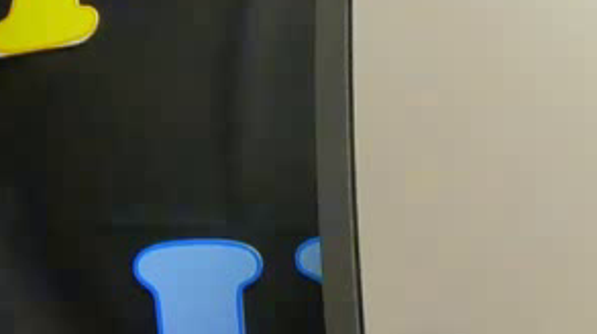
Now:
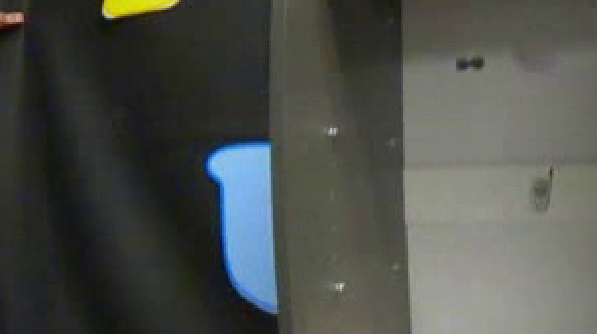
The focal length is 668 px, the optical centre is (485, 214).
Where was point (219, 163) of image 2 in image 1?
[141, 257]
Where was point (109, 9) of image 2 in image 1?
out of view
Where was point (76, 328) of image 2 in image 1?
out of view
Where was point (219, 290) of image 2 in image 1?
out of view
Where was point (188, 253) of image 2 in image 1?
out of view
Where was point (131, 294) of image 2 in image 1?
out of view
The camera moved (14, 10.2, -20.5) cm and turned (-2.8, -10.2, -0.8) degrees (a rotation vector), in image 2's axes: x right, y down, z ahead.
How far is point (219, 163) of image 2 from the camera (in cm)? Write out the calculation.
In image 1: (141, 257)
Lens distortion: too large to triangulate
Depth by eye ≈ 93.9 cm
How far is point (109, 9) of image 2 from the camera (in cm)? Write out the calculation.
In image 1: out of view, so can't triangulate
Depth by eye ≈ 94.1 cm
